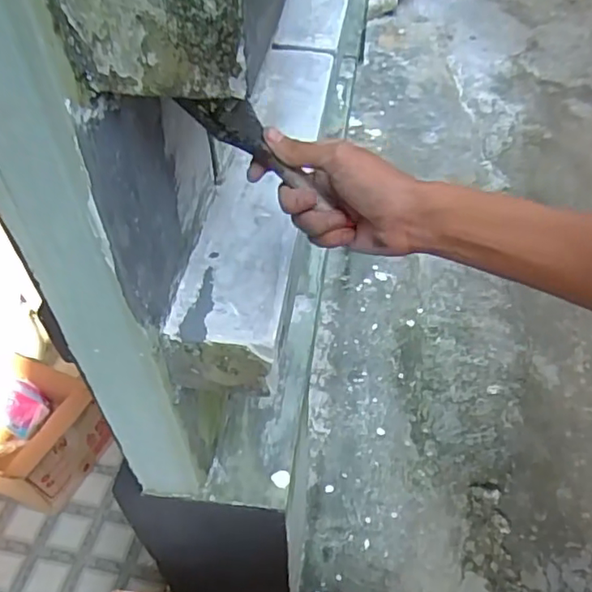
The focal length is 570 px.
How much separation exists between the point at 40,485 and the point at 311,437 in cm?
57.3

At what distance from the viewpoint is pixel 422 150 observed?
223.9 centimetres

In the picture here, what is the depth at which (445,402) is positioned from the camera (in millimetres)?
1401

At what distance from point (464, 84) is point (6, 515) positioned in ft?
7.99

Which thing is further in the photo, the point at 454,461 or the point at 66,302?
the point at 454,461

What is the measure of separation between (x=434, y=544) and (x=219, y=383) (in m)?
0.85

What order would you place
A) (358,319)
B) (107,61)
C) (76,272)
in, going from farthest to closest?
1. (358,319)
2. (76,272)
3. (107,61)

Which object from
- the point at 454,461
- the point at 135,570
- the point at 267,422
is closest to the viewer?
the point at 267,422

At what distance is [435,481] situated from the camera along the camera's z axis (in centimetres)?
125.1

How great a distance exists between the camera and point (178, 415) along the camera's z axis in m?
0.55

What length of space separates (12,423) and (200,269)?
1.03 meters

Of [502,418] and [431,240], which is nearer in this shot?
[431,240]

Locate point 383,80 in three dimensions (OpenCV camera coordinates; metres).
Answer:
(0.395, -0.941, 2.608)

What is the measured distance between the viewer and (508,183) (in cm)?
212.7

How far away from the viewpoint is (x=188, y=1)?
28.9 centimetres

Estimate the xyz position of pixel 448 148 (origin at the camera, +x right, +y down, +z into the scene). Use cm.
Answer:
(60.3, -57.2, 226.6)

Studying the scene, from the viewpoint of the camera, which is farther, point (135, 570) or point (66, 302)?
point (135, 570)

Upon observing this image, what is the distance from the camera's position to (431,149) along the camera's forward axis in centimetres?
225.3

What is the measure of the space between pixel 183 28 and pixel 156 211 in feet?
0.53

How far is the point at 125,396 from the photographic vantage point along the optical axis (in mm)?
524

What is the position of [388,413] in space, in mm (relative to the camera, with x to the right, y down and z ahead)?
(230, 292, 1361)

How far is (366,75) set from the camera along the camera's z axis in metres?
2.57

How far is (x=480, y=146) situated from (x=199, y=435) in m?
1.99
